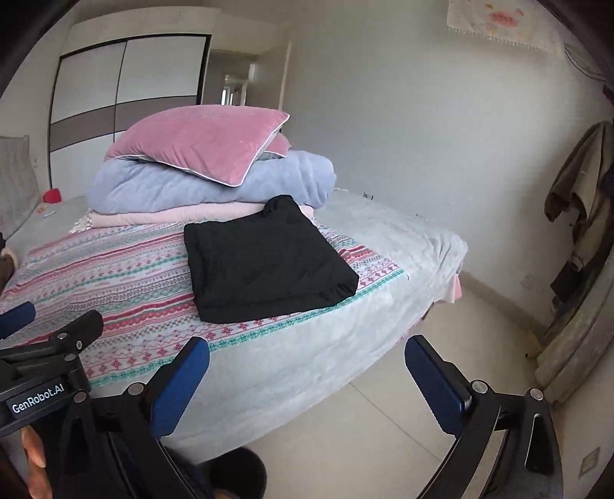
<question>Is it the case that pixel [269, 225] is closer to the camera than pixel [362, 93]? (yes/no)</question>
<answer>yes</answer>
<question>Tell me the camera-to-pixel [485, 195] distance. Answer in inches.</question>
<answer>45 inches</answer>
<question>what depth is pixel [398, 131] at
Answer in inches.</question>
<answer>57 inches</answer>
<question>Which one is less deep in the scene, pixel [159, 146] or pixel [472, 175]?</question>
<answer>pixel [159, 146]</answer>
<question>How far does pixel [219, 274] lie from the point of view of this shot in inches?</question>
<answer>15 inches</answer>
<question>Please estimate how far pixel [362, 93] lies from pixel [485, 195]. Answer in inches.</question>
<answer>49 inches</answer>
